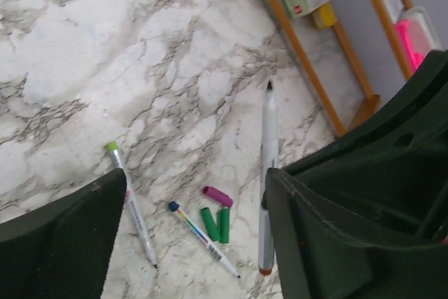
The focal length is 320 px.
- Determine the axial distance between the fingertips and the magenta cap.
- 107 millimetres
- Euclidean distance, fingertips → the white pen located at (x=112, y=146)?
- 186 millimetres
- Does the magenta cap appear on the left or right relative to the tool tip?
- right
